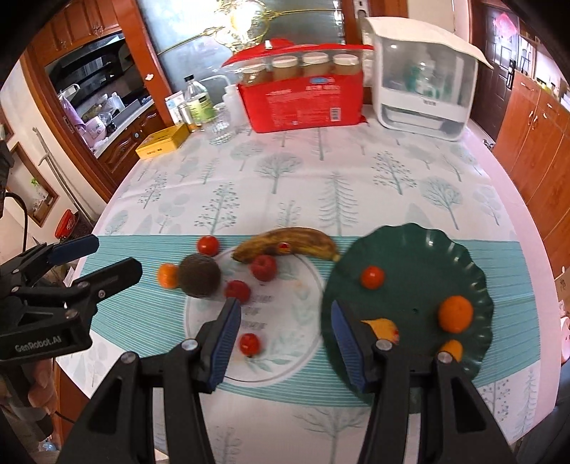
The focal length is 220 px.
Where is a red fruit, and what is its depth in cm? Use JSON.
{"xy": [264, 266], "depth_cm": 27.7}
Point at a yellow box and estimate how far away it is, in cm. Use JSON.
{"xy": [165, 140], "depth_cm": 54.2}
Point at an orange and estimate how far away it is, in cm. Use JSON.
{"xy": [456, 311], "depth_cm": 18.7}
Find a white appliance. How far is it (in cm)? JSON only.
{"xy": [418, 92], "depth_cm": 33.7}
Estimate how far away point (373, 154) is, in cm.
40.2
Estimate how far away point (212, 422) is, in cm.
19.7
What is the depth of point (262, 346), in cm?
24.8
